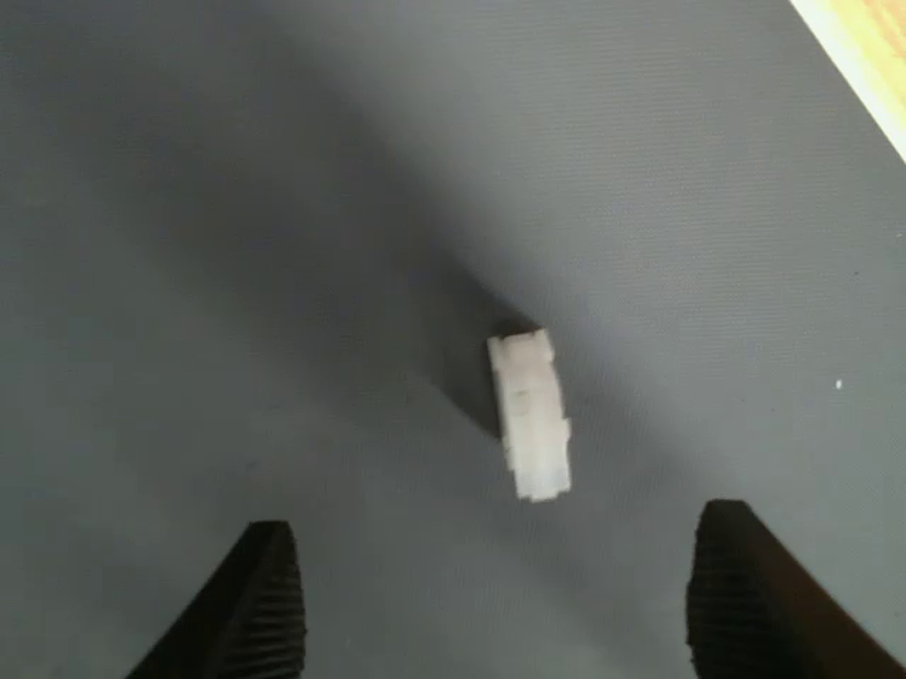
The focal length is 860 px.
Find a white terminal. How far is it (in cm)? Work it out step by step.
Pixel: (530, 396)
Edge pixels: (521, 334), (546, 500)
Size in pixels = sqrt((546 - 521)^2 + (500 - 334)^2) = 168 px
True size: about 3.3 cm
Distance from the camera = focal length * true size / size in pixels = 860 * 3.3 / 168 = 16.9 cm
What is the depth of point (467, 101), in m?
0.159
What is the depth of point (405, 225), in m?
0.166
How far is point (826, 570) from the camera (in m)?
0.196
